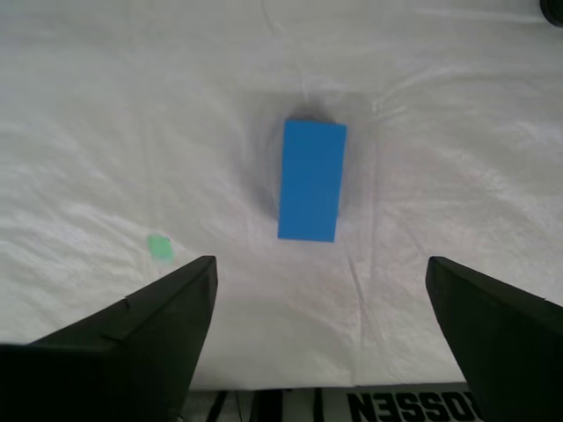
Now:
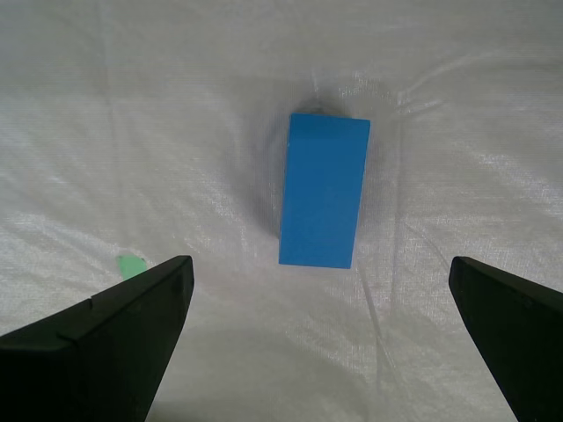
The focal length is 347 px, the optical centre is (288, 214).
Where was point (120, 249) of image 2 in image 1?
[149, 230]
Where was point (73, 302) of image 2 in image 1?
[111, 275]
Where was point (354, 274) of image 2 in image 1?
[339, 249]
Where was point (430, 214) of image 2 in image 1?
[402, 199]
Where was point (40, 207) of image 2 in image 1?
[85, 197]
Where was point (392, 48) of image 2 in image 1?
[367, 66]
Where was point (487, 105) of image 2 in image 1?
[446, 110]
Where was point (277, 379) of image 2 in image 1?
[278, 338]
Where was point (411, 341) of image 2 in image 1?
[389, 305]
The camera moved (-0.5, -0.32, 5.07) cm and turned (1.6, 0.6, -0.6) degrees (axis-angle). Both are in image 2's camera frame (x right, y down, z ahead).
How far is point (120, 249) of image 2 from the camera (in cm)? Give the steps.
In image 1: (149, 230)
Lens distortion: small
Without the rotation = (149, 230) rotated by (-1.6, -0.6, 0.6) degrees = (144, 238)
Disparity in x = 144 - 120 = 24 px
Pixels from centre = 144 - 288 = -144 px
Depth = (focal length · move right - pixels from centre · move ahead) / disparity = (347 · (-0.5) - (-144) · 5.07) / 24 = (-173.5 - (-730.08)) / 24 = 556.58 / 24 = 23.2 cm
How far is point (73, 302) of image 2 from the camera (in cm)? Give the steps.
In image 1: (111, 275)
Lens distortion: small
Without the rotation = (111, 275) rotated by (-1.6, -0.6, 0.6) degrees = (105, 284)
Disparity in x = 105 - 73 = 32 px
Pixels from centre = 105 - 288 = -183 px
Depth = (focal length · move right - pixels from centre · move ahead) / disparity = (347 · (-0.5) - (-183) · 5.07) / 32 = (-173.5 - (-927.81)) / 32 = 754.31 / 32 = 23.6 cm
